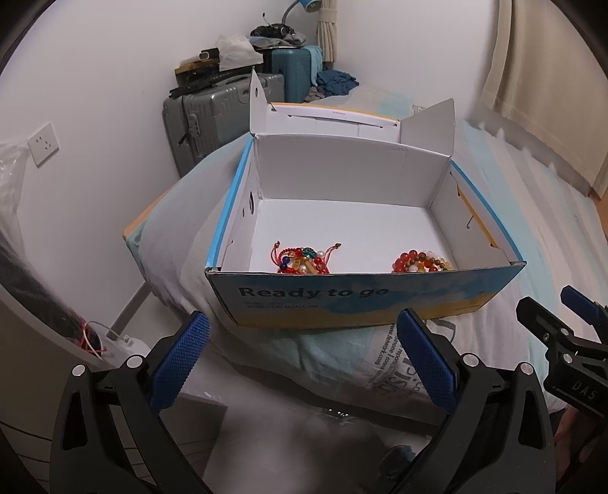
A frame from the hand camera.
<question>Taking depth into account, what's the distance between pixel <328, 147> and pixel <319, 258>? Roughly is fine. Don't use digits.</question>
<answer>Seventeen centimetres.</answer>
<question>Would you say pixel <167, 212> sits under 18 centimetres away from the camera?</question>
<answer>Nope.</answer>
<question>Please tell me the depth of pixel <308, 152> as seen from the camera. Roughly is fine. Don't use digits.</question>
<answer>Thirty-three centimetres.</answer>
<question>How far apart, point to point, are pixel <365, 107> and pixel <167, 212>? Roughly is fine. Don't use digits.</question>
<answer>Ninety-one centimetres.</answer>
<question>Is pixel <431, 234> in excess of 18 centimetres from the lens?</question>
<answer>Yep.</answer>
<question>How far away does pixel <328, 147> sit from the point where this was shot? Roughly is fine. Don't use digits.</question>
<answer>Thirty-two centimetres.</answer>
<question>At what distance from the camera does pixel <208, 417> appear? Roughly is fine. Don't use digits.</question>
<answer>Fifty centimetres.</answer>
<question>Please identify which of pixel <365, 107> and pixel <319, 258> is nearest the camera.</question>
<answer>Pixel <319, 258>.</answer>
